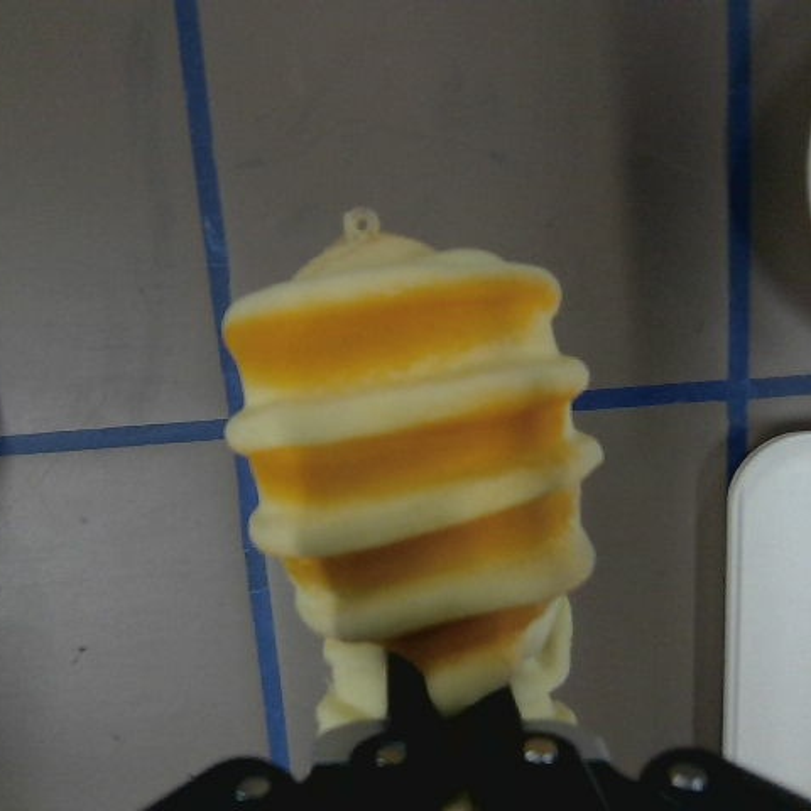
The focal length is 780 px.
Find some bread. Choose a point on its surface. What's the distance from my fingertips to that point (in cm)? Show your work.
Where the fingertips would meet: at (441, 691), depth ≈ 16.0 cm
Bread: at (411, 443), depth ≈ 12.2 cm
Forward = object depth - fingertip depth = 12.2 - 16.0 = -3.8 cm
Right of the fingertips ≈ -0.8 cm
Down from the fingertips ≈ -5.2 cm
Distance = √(forward² + right² + down²) = √((-3.8)² + (-0.8)² + (-5.2)²) = 6.5 cm
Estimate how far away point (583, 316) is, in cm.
36.2
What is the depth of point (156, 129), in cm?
33.8
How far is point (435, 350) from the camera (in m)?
0.125
